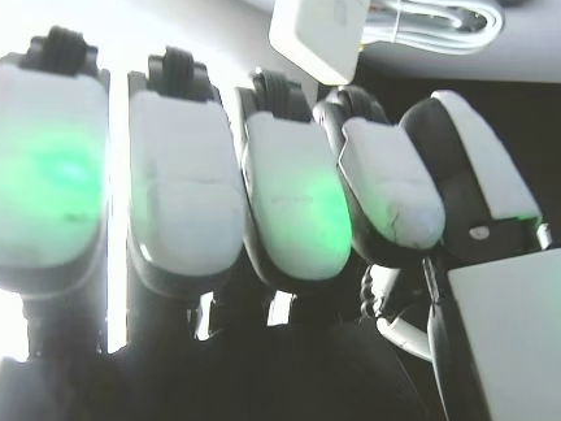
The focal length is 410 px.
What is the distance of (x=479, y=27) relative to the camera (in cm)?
41.4

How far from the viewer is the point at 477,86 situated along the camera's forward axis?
718 millimetres

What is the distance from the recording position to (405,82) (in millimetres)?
766

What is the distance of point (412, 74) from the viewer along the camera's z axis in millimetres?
729

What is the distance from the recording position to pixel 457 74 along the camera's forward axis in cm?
68.1

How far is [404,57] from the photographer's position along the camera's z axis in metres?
0.64
